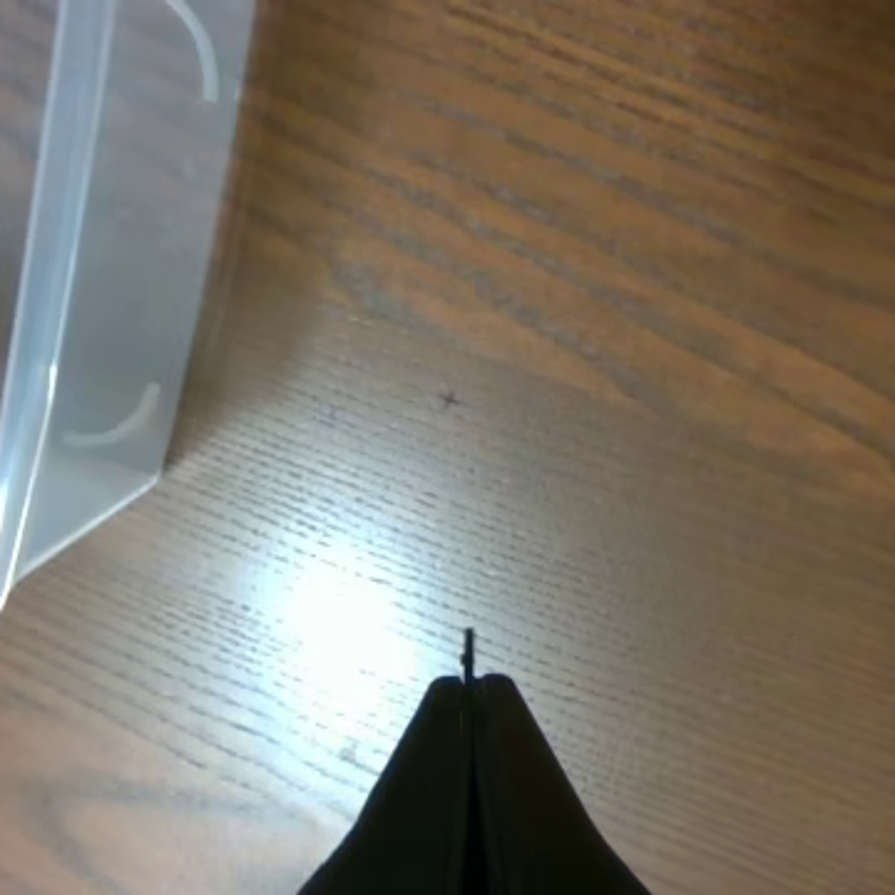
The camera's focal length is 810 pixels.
Estimate the left/right move needed to align the gripper with the container @ (53, 274). Answer in mm.
=> 82mm to the left
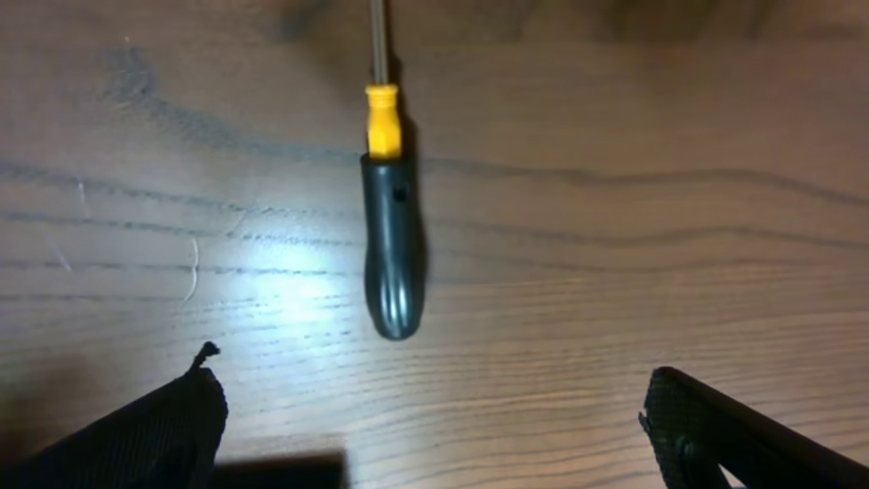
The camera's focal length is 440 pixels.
Estimate the left/right move needed to align the gripper with the black-handled screwdriver @ (390, 258). Answer in mm.
=> 15mm to the left
